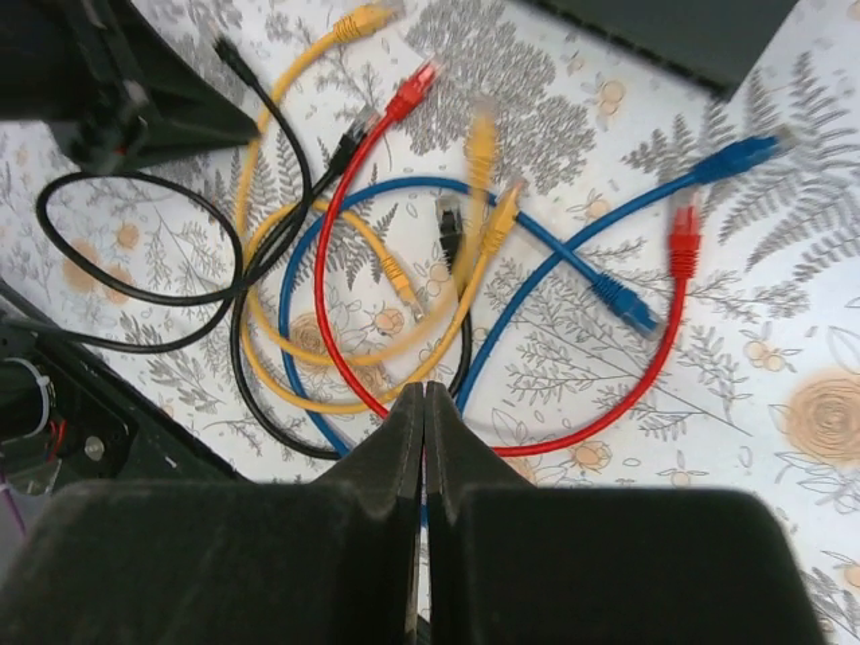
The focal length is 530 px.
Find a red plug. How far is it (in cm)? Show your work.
Location: (417, 86)
Edges: (388, 115), (439, 65)
Size in the image = sqrt((439 - 388)^2 + (115 - 65)^2) = 71 px
Real size ≈ 4.1 cm
Depth = focal length * real size / size in the image = 530 * 4.1 / 71 = 30.6 cm
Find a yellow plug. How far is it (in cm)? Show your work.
Location: (503, 218)
Edges: (490, 254), (516, 181)
Size in the image = sqrt((516 - 490)^2 + (254 - 181)^2) = 77 px
Real size ≈ 4.4 cm
Depth = focal length * real size / size in the image = 530 * 4.4 / 77 = 30.3 cm
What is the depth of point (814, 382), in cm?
25.3
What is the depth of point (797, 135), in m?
0.247
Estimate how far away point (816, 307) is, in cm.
25.0
